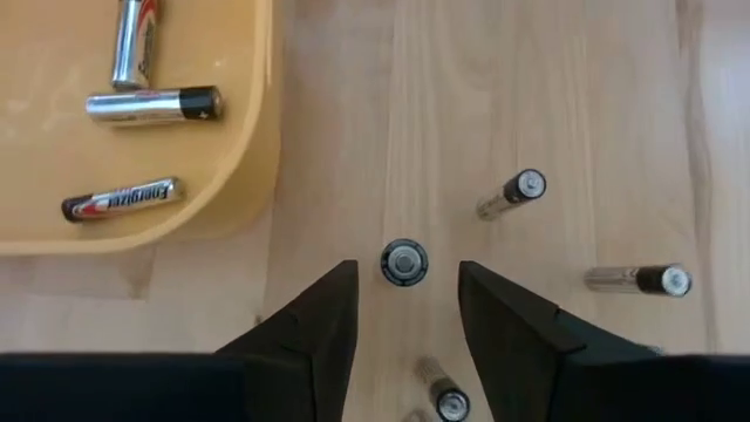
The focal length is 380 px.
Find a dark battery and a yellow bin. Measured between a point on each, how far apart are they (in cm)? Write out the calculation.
Dark battery: at (138, 107), depth ≈ 15.0 cm
Yellow bin: at (68, 157), depth ≈ 15.3 cm
Difference across the image ≈ 3.6 cm
Depth difference = 15.3 - 15.0 = 0.3 cm
Total distance = √(difference across the image² + depth difference²) = √(3.6² + 0.3²) = 3.6 cm
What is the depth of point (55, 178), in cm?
15.0
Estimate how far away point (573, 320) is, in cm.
7.0
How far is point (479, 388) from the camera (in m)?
0.15
